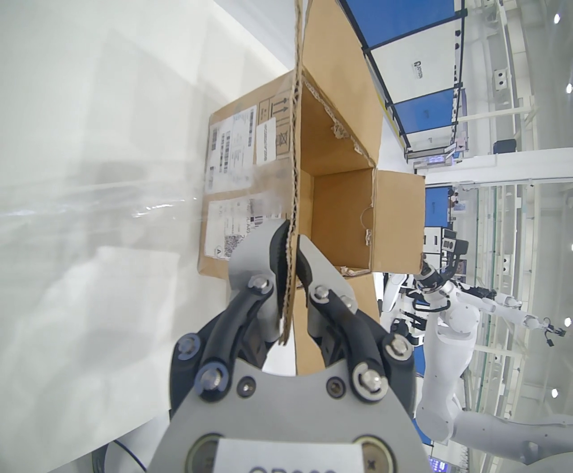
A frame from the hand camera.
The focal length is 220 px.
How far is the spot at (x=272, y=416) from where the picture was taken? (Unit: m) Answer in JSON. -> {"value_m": 0.053}
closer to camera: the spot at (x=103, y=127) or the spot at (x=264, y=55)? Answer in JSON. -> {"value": "spot at (x=103, y=127)"}
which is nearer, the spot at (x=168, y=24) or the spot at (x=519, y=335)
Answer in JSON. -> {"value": "spot at (x=168, y=24)"}
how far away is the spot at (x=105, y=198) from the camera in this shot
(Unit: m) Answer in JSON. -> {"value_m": 0.218}
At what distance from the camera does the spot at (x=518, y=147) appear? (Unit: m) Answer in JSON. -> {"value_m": 4.417}
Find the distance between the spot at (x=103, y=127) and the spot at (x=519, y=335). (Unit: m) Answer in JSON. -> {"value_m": 8.402}
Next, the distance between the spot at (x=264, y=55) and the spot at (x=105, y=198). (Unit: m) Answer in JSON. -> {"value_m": 0.383}
